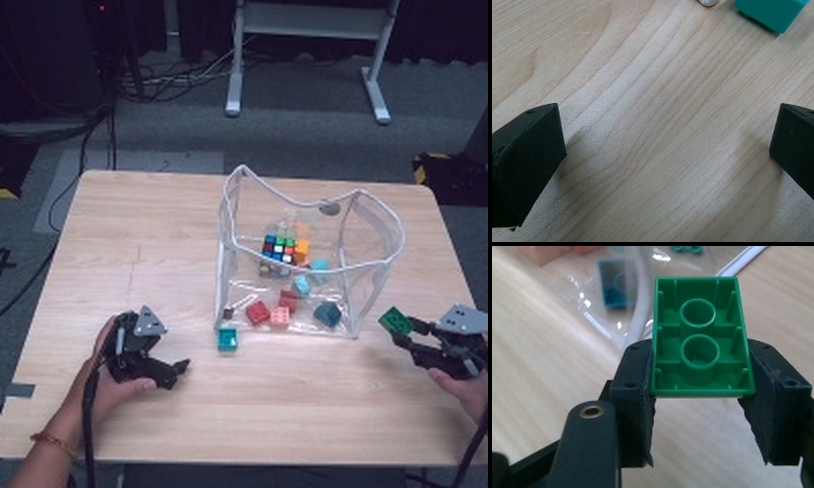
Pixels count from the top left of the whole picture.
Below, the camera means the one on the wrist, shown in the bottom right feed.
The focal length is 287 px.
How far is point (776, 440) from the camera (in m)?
0.07
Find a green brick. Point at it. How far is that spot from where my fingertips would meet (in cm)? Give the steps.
Where the fingertips would meet: at (696, 358), depth ≈ 11.2 cm
Green brick: at (698, 338), depth ≈ 9.4 cm
Forward = object depth − fingertip depth = 9.4 − 11.2 = -1.8 cm
Right of the fingertips ≈ -0.1 cm
Down from the fingertips ≈ -0.8 cm
Distance = √(forward² + right² + down²) = √((-1.8)² + (-0.1)² + (-0.8)²) = 2.0 cm
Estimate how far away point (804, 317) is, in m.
0.22
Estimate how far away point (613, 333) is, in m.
0.20
